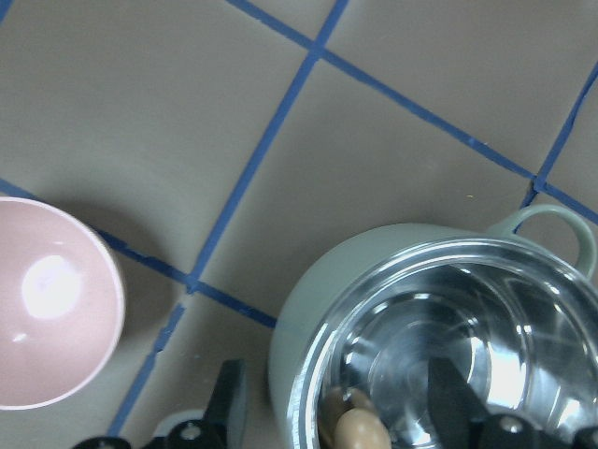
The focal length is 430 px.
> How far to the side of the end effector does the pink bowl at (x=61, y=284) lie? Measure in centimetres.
left: 21.2 cm
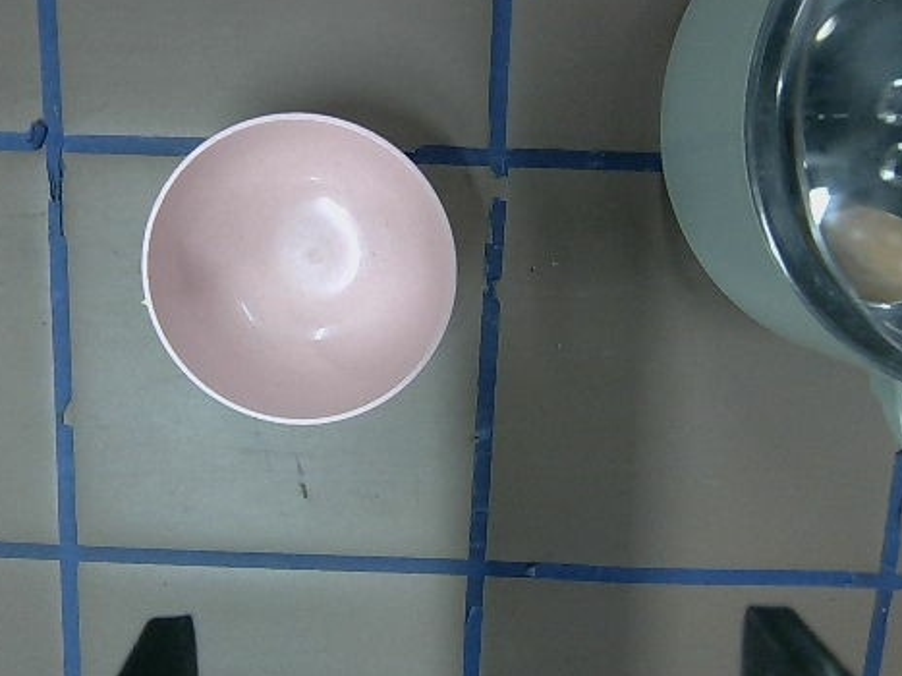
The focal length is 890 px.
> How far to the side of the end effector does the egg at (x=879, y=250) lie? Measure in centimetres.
right: 21.6 cm
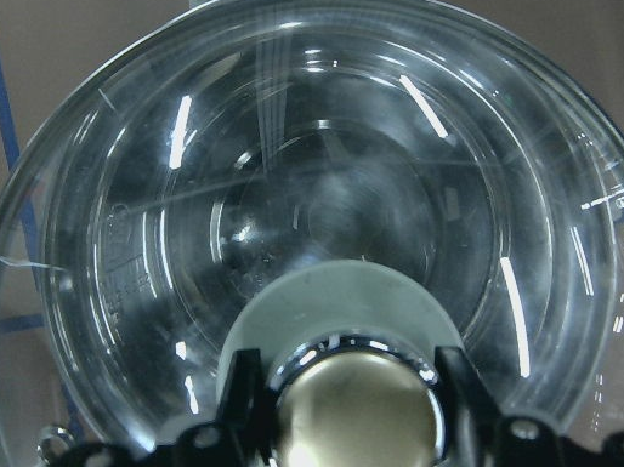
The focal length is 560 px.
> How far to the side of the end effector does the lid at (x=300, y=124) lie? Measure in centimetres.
left: 1.5 cm
